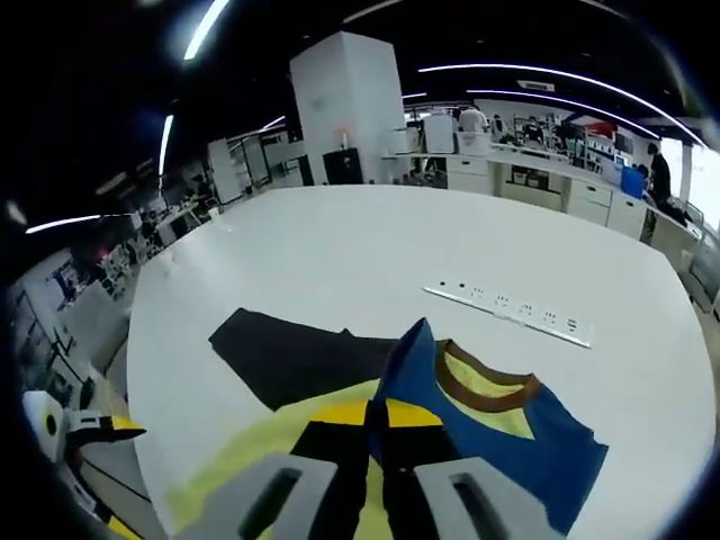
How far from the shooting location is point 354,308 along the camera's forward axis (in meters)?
0.376

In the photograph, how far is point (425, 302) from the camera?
1.200 feet

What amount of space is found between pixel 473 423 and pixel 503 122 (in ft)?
21.956

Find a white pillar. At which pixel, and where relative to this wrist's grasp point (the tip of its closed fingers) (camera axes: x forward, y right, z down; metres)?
(354, 107), offset (1.843, -0.179, -1.958)

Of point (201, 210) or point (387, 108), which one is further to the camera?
point (201, 210)

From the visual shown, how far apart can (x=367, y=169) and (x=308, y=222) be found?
6.371 feet

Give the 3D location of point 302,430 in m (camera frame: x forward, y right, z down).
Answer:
(0.220, -0.075, 0.156)

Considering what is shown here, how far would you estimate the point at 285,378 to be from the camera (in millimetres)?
280

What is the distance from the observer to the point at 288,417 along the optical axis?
0.763ft

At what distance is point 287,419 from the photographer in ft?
0.759

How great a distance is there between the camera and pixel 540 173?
324.2 centimetres

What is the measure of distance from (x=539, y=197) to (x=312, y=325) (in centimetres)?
424.7

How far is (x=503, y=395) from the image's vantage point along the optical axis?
21.3cm

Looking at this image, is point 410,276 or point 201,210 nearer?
point 410,276

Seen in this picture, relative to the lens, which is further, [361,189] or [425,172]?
[425,172]

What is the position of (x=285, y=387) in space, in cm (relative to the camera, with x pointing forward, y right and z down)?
(26.9, -10.8, 12.6)

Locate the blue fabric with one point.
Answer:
(411, 365)

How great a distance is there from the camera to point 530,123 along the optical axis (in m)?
3.545

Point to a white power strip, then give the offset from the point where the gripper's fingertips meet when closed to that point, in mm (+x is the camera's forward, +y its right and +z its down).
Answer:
[507,306], offset (197, 201, -27)

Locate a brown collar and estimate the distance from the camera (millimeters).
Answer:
(483, 389), 225 millimeters

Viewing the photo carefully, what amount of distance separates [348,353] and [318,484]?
0.257 m
